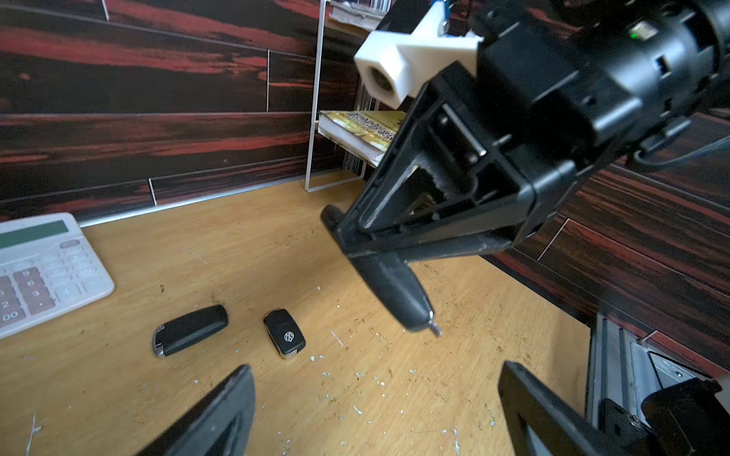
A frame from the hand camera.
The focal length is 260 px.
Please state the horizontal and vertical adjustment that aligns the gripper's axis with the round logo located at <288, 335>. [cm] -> Shift 11.1 centimeters to the left and 17.3 centimeters down.
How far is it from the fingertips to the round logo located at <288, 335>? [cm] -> Distance from the fingertips to the round logo located at <288, 335>: 27.0 centimeters.
